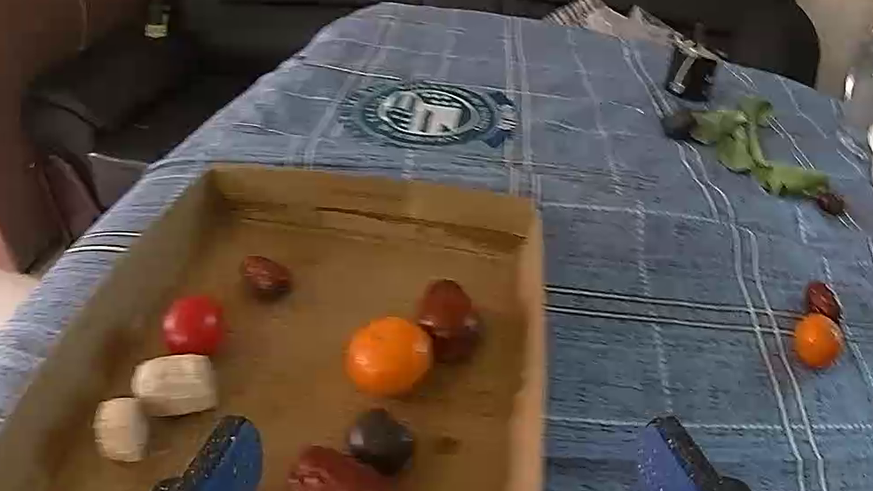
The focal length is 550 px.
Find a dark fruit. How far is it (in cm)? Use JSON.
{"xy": [379, 440], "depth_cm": 20.1}
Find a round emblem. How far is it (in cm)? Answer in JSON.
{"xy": [433, 112], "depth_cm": 46.4}
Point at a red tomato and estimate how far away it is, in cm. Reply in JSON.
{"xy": [194, 323], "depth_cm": 22.9}
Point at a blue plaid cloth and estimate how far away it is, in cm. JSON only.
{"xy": [674, 253], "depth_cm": 33.6}
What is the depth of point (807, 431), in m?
0.239
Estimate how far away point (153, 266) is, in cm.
26.6
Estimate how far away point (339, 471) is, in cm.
18.3
